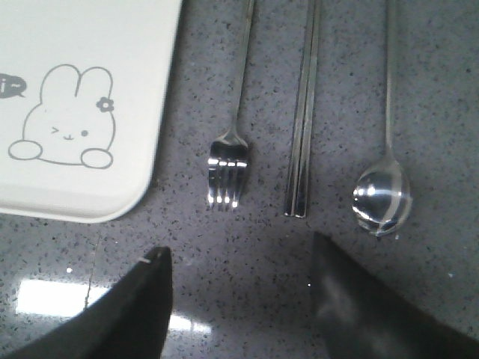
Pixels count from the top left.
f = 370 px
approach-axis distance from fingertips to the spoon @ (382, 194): 12 centimeters
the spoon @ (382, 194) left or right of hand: right
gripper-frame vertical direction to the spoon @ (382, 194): down
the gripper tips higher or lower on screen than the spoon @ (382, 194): lower
